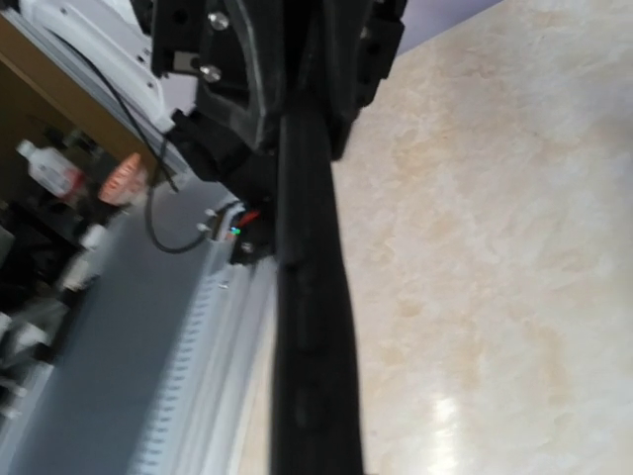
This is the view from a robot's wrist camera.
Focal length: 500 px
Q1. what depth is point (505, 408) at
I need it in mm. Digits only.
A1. 261

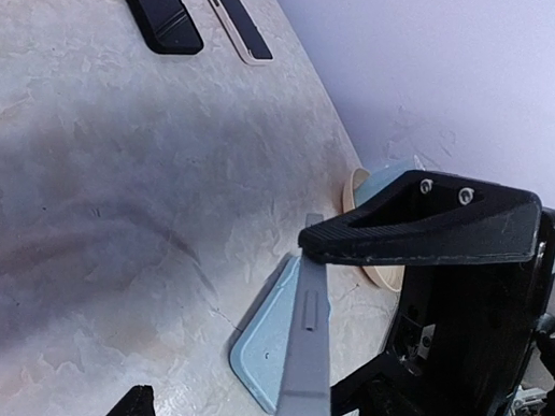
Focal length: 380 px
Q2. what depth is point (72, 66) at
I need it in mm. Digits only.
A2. 233

